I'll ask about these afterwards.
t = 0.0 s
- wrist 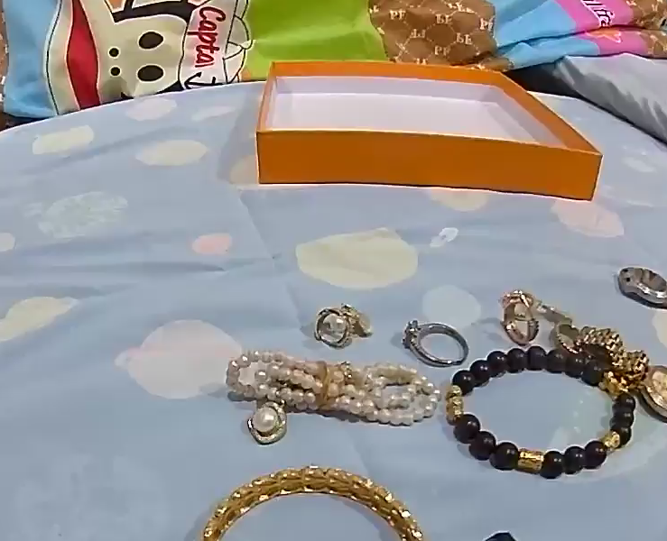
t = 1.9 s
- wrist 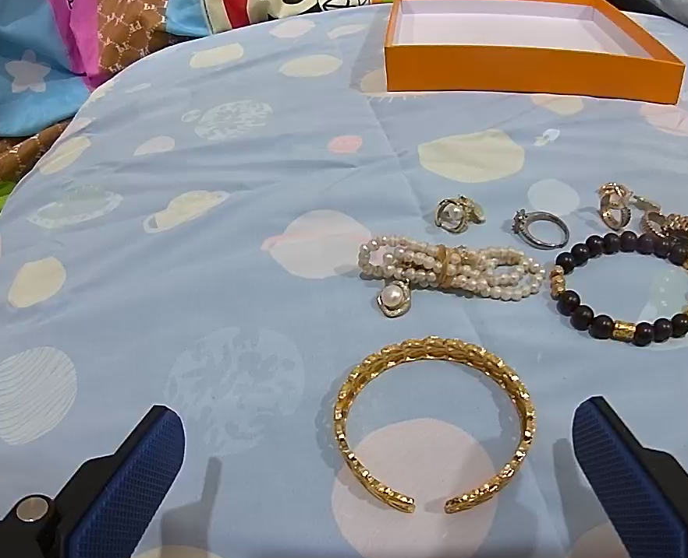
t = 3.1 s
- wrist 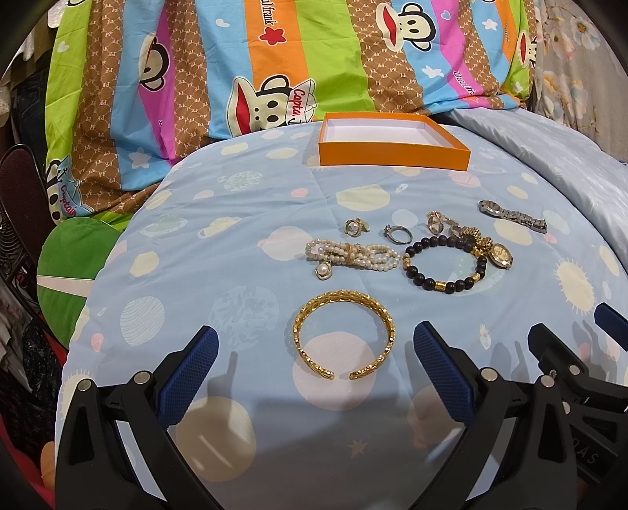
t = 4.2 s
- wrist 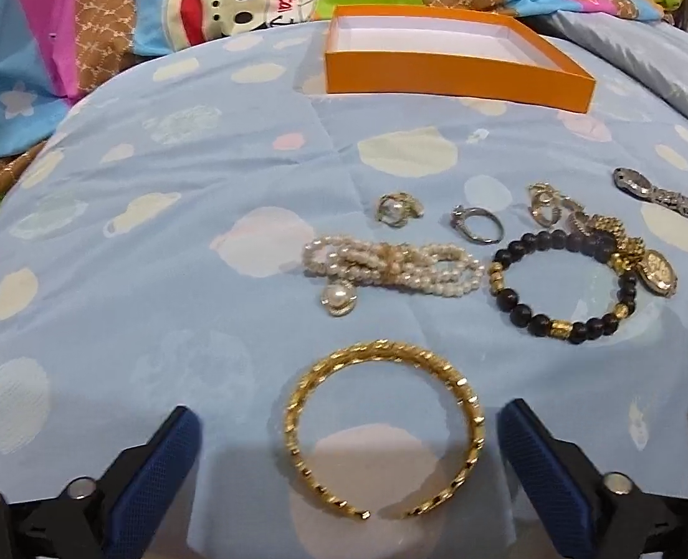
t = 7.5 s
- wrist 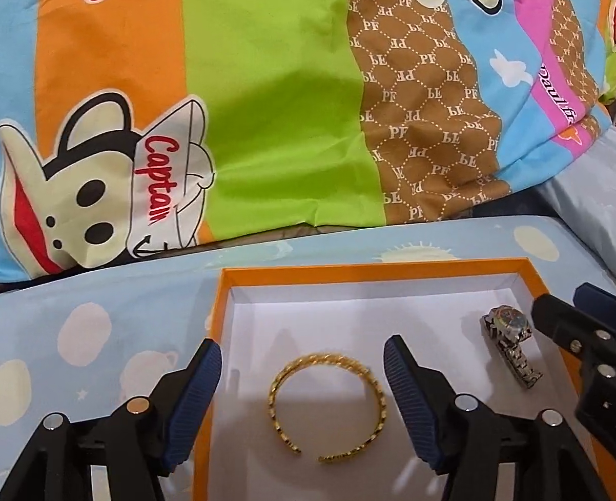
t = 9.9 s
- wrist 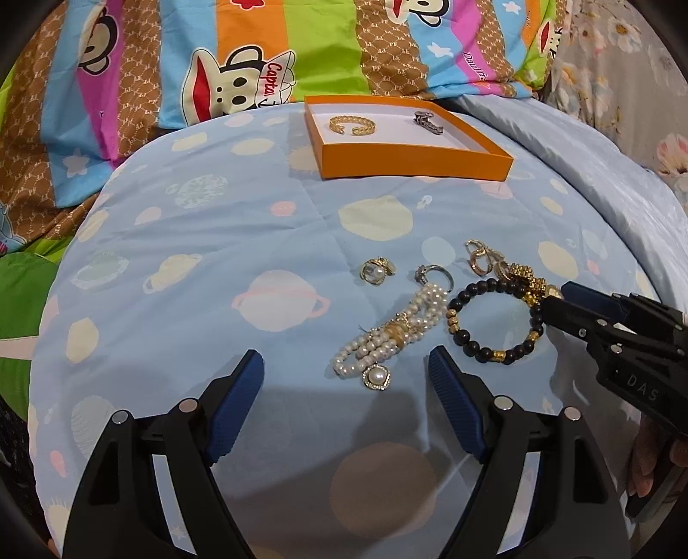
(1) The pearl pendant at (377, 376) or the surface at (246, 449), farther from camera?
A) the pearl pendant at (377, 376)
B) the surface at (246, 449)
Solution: A) the pearl pendant at (377, 376)
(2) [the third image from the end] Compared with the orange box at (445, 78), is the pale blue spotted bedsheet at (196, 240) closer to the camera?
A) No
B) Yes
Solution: B) Yes
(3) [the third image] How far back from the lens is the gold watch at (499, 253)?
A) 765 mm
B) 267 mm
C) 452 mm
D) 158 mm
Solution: D) 158 mm
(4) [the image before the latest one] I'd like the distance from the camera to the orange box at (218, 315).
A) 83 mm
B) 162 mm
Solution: B) 162 mm
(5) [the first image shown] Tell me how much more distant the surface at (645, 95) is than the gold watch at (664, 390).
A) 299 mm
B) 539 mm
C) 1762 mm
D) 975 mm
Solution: A) 299 mm
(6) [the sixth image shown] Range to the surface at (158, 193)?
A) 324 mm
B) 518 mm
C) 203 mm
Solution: C) 203 mm
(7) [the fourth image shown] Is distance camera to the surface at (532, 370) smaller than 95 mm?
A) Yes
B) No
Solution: B) No
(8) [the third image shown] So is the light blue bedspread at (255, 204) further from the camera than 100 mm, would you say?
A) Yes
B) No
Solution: A) Yes
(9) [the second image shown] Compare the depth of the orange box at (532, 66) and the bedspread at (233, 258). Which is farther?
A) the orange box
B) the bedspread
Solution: A) the orange box
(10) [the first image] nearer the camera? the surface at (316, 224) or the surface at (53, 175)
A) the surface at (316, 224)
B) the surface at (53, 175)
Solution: A) the surface at (316, 224)
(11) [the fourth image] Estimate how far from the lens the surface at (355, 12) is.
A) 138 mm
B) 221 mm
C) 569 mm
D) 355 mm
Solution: D) 355 mm
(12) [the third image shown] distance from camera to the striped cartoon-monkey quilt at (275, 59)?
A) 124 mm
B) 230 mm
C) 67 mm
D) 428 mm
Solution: D) 428 mm
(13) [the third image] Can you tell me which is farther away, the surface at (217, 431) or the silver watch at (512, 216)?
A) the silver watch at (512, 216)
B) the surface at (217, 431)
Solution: A) the silver watch at (512, 216)
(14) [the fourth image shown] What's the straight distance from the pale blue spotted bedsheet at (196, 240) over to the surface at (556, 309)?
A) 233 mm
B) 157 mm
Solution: B) 157 mm
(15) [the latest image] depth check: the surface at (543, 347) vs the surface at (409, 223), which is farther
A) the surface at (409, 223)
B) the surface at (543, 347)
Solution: A) the surface at (409, 223)
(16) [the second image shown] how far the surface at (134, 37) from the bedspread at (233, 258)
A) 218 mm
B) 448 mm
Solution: B) 448 mm
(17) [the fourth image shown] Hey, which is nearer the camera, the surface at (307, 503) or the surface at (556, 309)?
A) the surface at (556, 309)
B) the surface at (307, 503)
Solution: B) the surface at (307, 503)
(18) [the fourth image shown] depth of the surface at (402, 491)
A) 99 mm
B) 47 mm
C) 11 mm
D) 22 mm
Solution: A) 99 mm
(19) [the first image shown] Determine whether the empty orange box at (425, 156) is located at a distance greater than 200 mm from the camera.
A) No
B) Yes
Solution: B) Yes
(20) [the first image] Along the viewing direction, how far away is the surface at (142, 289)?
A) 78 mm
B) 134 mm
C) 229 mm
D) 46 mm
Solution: C) 229 mm
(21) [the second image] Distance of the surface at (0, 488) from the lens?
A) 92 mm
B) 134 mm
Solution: B) 134 mm
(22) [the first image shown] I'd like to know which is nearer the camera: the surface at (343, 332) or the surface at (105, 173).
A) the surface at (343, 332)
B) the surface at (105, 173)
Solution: A) the surface at (343, 332)
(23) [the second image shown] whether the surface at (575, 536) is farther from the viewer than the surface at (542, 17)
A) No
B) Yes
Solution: A) No
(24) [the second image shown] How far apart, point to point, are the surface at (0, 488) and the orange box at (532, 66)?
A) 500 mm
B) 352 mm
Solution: B) 352 mm
